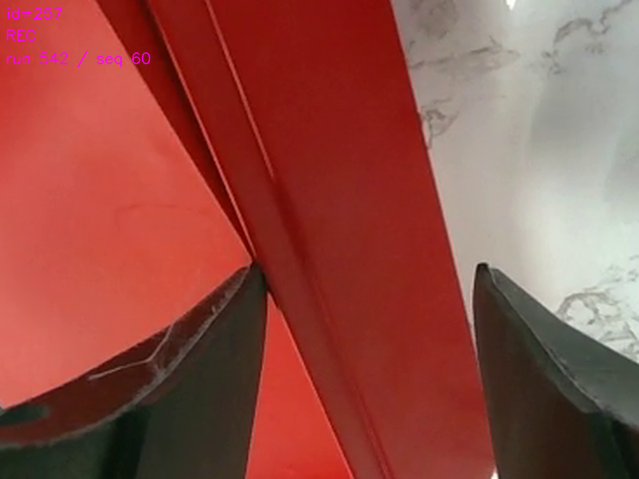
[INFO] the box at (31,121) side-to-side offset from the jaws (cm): 7.1 left
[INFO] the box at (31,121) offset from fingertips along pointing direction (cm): 2.3
